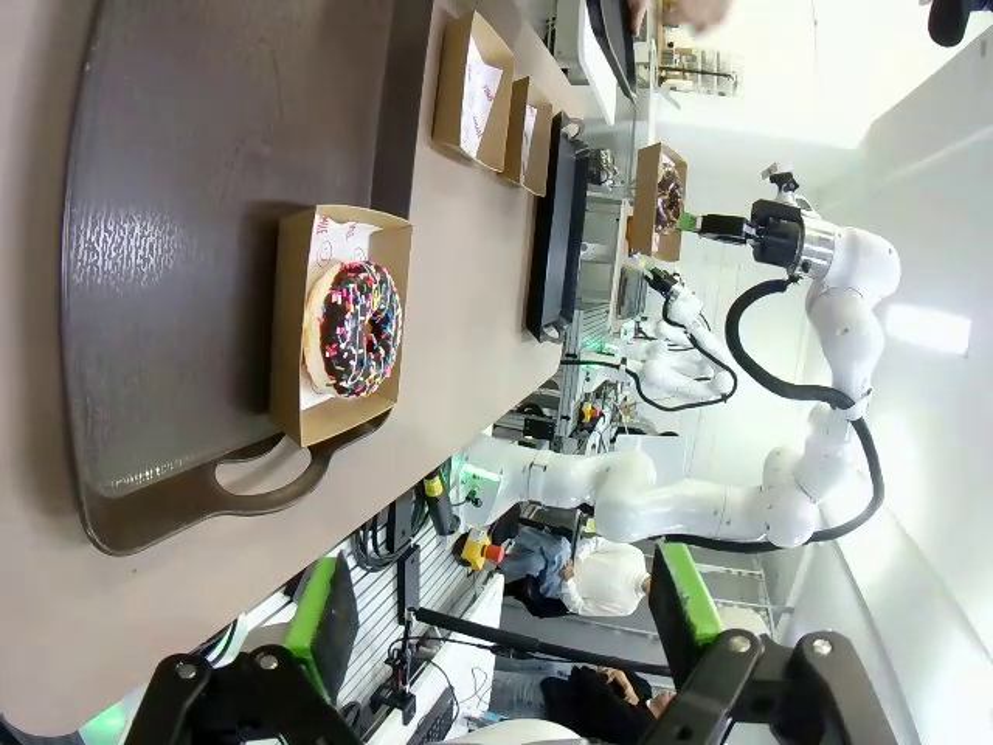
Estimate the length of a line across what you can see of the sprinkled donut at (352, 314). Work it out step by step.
Physical size ~ 8.7 cm
Opposite edges: (352, 263), (352, 396)
Size in the image = 396 - 263 = 133 px
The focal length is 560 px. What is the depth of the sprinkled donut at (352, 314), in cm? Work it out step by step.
Depth = focal length * physical size / size in the image = 560 * 8.7 / 133 = 36.6 cm
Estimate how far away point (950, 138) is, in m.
2.244
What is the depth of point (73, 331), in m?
0.195
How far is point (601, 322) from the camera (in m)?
2.800
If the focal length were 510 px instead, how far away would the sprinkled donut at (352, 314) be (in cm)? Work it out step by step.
Depth = focal length * physical size / size in the image = 510 * 8.7 / 133 = 33.4 cm
